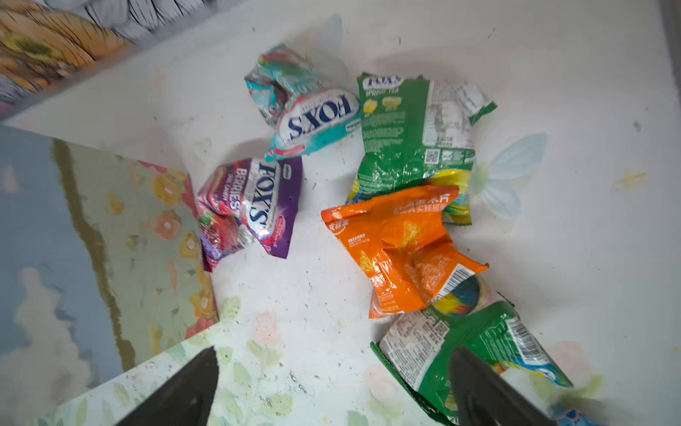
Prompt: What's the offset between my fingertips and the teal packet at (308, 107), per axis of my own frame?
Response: left by 0.8in, then up by 3.1in, then forward by 7.4in

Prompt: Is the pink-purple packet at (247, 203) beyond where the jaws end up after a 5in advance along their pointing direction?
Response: yes

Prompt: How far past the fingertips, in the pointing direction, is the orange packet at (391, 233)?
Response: 4.6in

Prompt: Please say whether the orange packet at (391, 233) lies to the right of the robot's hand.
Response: yes

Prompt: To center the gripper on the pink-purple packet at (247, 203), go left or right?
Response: left

